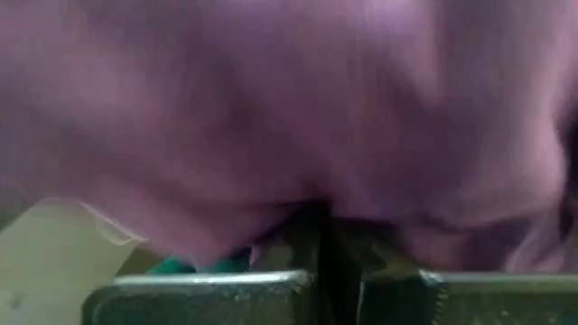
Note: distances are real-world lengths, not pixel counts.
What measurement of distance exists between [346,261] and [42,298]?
0.612 ft

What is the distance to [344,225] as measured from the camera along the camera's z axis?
82 mm

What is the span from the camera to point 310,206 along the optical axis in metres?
0.089

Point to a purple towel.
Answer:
[298,108]

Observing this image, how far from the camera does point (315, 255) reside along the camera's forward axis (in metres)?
0.066

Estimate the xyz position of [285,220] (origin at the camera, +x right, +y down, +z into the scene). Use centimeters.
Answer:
(-0.3, 1.8, 8.9)

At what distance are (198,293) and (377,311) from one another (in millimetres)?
33

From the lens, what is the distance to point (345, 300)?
0.072m

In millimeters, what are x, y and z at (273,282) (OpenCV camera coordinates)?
(-3, 14, 35)

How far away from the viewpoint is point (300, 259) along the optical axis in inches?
2.49

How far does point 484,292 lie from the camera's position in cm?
3.5

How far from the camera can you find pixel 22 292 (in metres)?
0.159

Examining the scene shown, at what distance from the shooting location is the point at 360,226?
8.2 cm

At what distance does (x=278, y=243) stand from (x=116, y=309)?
3.9 cm
